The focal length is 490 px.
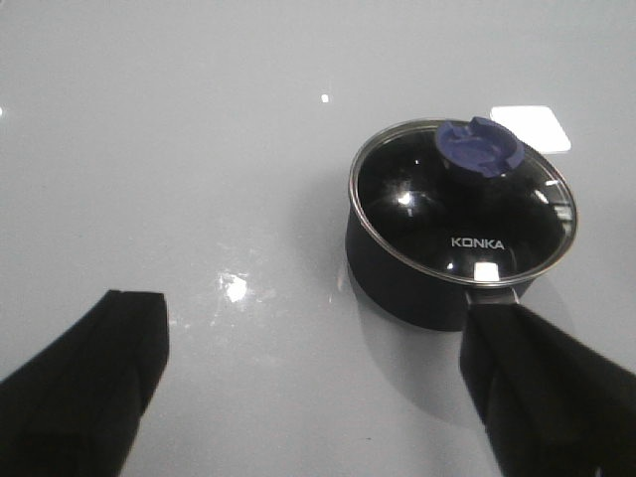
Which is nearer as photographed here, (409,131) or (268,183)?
(409,131)

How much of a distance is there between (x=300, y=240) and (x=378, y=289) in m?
0.094

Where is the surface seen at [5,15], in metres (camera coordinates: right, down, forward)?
(-0.426, -0.273, 0.665)

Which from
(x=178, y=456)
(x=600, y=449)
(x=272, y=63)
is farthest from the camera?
(x=272, y=63)

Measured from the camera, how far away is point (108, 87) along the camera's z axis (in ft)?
1.890

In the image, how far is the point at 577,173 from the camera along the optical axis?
52.5cm

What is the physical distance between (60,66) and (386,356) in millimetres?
516

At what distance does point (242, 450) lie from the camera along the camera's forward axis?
335 mm

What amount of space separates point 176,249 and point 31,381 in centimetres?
36.6

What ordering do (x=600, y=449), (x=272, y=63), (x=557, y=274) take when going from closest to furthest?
1. (x=600, y=449)
2. (x=557, y=274)
3. (x=272, y=63)

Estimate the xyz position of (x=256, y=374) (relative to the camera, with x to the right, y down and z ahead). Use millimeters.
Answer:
(-47, 119, 369)

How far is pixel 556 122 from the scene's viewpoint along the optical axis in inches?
22.72

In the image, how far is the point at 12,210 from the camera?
455mm

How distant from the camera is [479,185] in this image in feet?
1.130

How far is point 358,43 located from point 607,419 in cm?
65.1

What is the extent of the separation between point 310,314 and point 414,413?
10.9 centimetres

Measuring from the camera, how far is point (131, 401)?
0.283 feet

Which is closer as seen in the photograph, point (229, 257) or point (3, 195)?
point (229, 257)

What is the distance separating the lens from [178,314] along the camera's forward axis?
39.6 centimetres

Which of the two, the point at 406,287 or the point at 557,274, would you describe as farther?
the point at 557,274

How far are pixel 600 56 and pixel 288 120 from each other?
0.453m

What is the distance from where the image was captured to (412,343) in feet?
1.284

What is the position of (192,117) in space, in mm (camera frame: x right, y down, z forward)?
(-143, -111, 551)
